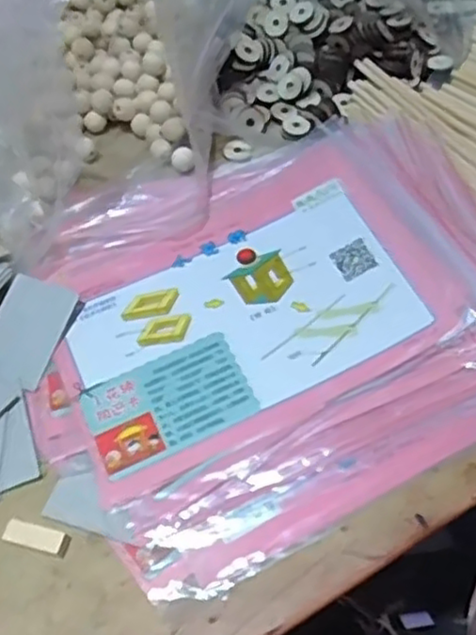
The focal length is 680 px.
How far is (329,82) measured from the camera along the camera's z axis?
0.479 metres

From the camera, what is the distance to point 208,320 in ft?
1.313

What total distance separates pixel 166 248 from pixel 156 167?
6.6cm

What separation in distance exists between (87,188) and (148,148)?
0.051 m

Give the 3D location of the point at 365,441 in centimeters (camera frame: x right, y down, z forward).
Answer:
(6.8, 6.6, 36.1)

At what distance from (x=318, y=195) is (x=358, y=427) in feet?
0.491

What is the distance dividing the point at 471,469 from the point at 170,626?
168mm

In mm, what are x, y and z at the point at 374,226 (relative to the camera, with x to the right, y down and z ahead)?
(84, -56, 411)

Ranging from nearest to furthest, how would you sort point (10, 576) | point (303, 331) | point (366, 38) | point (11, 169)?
point (10, 576) → point (303, 331) → point (11, 169) → point (366, 38)

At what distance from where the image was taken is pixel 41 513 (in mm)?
354

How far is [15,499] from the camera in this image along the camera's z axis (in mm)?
361

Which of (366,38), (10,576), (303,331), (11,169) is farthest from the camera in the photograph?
(366,38)

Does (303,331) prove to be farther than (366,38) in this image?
No

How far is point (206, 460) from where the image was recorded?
14.13 inches

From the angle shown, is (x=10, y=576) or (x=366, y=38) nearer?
(x=10, y=576)

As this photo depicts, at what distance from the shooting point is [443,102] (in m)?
0.463

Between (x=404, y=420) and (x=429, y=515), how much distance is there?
0.050 meters

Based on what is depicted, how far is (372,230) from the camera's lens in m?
0.409

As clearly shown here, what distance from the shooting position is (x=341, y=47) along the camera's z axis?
19.13 inches

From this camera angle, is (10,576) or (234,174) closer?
(10,576)

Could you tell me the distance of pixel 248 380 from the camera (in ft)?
1.245

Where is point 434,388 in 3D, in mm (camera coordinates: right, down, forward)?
(108, 39, 369)

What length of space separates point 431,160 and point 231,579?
0.276 m
